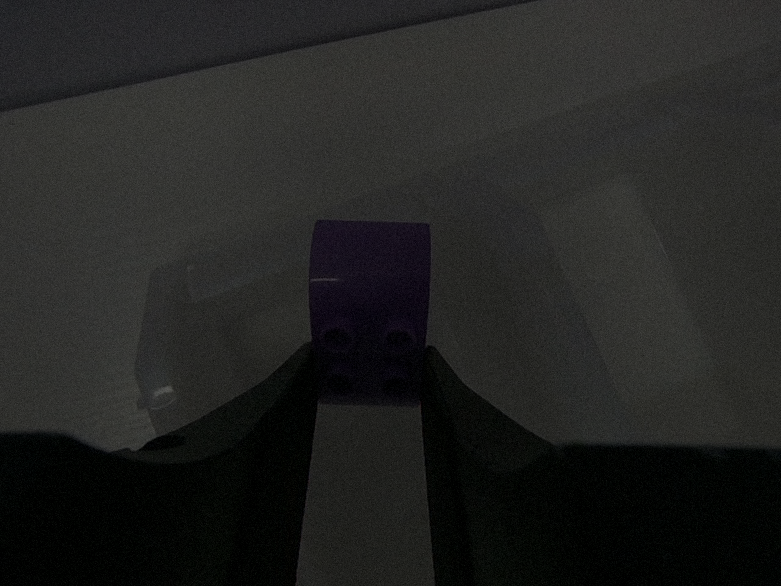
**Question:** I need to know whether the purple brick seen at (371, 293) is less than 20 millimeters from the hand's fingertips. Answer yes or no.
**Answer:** no

